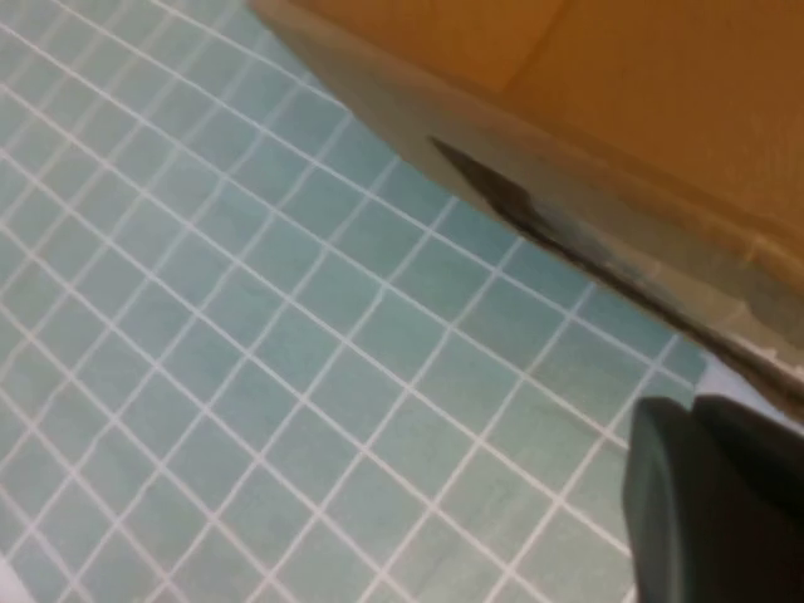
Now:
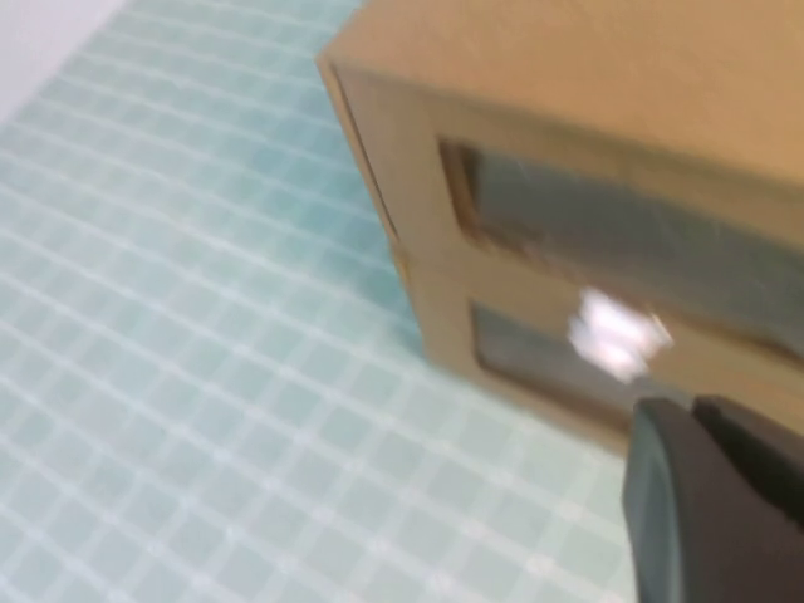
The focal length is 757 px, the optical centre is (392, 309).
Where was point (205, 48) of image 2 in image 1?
out of view
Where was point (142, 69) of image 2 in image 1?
out of view
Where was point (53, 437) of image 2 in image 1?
[167, 167]
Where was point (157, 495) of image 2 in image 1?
[290, 239]
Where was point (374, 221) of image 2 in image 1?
out of view
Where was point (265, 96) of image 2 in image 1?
out of view
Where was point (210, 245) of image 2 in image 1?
out of view
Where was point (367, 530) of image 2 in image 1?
[555, 295]
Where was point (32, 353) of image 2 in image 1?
[137, 67]
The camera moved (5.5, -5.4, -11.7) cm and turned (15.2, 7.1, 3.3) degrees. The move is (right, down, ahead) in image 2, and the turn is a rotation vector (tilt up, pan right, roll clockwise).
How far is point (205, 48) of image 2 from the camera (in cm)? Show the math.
Same point in image 1: out of view, so can't triangulate
Estimated depth ≈ 87.6 cm
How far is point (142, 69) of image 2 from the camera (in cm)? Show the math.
Same point in image 1: out of view, so can't triangulate
Estimated depth ≈ 88.4 cm
